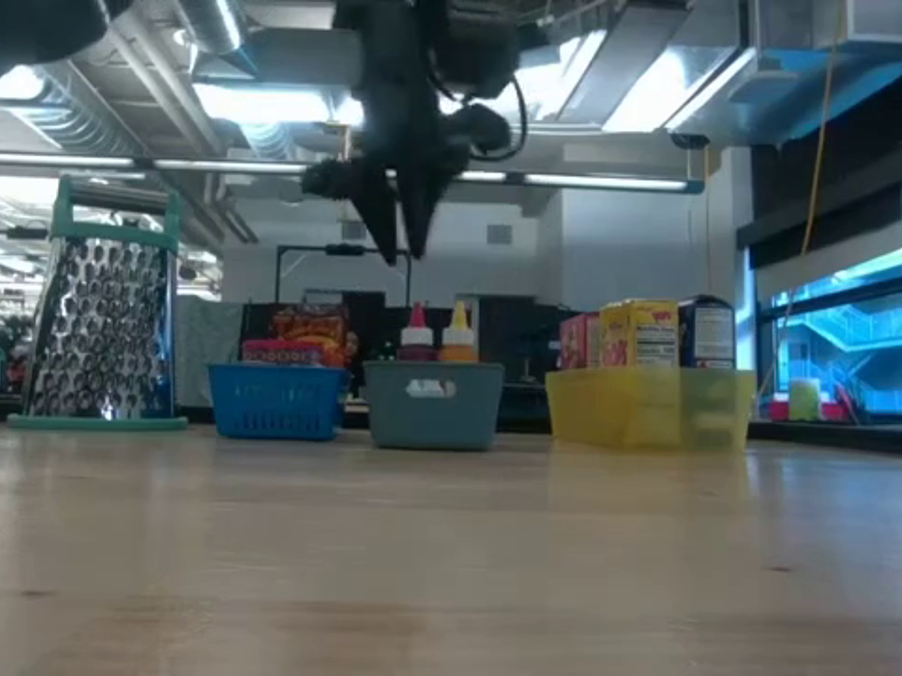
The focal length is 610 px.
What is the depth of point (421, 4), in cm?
50.8
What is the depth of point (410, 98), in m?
0.477
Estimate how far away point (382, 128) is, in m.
0.474
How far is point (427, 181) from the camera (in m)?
0.485
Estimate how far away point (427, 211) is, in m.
0.481
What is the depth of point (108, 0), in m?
0.487
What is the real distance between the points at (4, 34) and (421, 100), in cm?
29.3
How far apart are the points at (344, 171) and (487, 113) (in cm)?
13.4
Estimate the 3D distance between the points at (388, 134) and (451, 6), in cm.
12.8
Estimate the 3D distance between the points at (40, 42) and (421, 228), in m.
0.305
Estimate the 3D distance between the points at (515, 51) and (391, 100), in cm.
12.1
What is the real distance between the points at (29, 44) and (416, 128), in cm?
28.2
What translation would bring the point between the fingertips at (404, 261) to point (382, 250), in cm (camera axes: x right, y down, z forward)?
-1.8, -0.9, 0.3
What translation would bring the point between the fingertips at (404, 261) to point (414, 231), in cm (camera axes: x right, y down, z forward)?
0.7, -2.1, -2.0
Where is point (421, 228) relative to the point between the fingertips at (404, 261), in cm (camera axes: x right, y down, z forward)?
1.3, -2.5, -1.4
